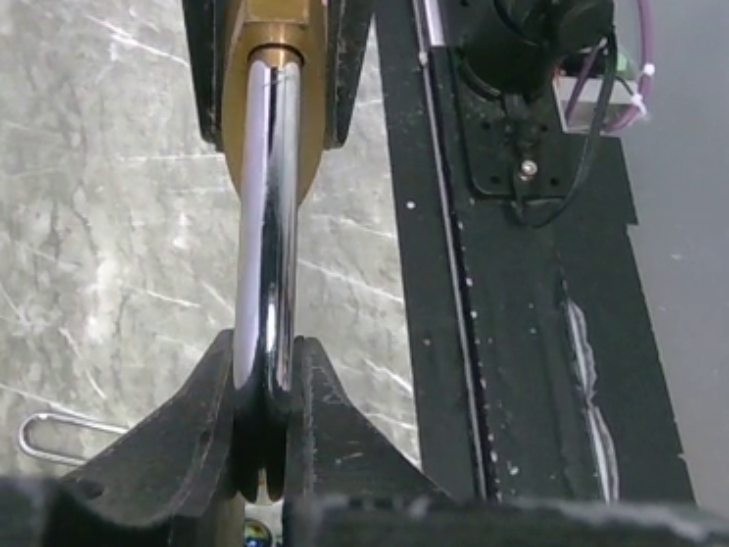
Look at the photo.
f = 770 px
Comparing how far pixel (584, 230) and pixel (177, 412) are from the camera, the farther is pixel (584, 230).
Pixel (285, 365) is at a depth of 10.9 centimetres.
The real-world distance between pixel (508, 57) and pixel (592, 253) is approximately 13.4 centimetres.
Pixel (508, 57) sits 48.3 centimetres from the camera.
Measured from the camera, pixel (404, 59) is 53.3 centimetres away.
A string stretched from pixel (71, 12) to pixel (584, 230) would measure 35.8 centimetres.
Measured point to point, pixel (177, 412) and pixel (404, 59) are 46.7 centimetres apart.
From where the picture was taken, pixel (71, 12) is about 47.8 centimetres away.
